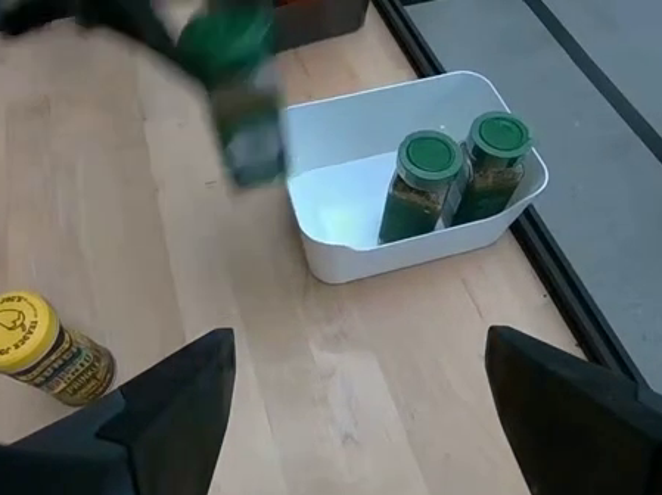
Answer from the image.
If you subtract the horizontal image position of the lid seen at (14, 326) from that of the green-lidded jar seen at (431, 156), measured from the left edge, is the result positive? Yes
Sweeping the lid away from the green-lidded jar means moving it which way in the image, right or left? Left
